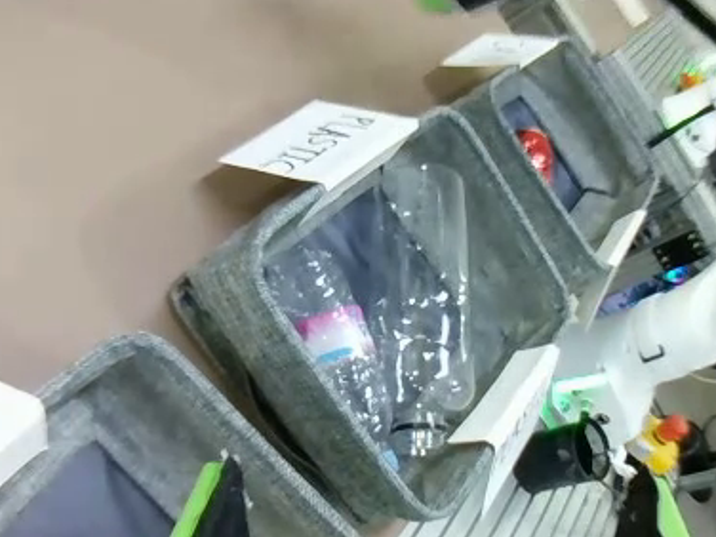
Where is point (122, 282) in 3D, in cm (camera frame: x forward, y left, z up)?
(44.1, 15.6, -0.8)

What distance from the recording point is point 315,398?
1.338ft

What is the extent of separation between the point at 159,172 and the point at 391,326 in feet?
0.711

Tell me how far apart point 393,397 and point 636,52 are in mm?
1681

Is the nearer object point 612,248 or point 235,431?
point 235,431

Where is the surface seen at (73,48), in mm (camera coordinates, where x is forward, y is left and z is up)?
(477, 216, 169)

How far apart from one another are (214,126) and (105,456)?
27.4 centimetres

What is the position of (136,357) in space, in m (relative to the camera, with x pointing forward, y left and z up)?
(0.351, 0.118, -0.046)

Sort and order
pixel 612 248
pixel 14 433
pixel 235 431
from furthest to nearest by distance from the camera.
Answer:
pixel 612 248, pixel 235 431, pixel 14 433

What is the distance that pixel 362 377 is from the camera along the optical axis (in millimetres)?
471

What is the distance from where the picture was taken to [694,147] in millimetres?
1700

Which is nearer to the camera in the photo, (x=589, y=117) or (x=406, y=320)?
(x=406, y=320)

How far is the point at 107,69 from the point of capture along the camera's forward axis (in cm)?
49.1

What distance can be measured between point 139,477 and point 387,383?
0.192m

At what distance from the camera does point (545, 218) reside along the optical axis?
640mm

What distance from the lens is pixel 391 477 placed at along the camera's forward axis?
1.341 ft

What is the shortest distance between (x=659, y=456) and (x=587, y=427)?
207mm

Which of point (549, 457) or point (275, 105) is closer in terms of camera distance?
point (275, 105)

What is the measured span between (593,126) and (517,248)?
33.9 centimetres

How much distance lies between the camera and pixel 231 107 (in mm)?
556

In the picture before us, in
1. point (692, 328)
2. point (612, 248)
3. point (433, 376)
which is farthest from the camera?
point (692, 328)

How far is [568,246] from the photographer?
0.646m

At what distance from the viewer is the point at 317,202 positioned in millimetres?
464
